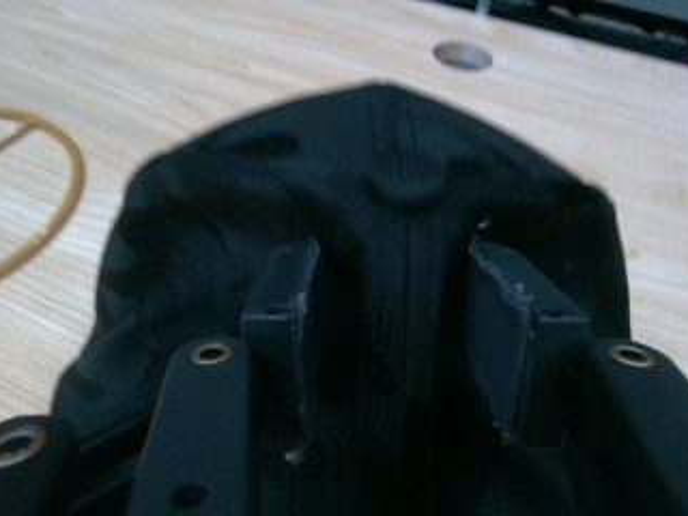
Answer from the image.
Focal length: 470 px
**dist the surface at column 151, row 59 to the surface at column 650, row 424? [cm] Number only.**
39.2

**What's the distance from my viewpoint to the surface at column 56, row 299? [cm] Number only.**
21.5

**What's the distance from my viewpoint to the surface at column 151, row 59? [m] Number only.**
0.355

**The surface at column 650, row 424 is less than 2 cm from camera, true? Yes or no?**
No.

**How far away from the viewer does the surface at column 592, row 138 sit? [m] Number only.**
0.323

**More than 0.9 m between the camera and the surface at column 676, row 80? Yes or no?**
No.

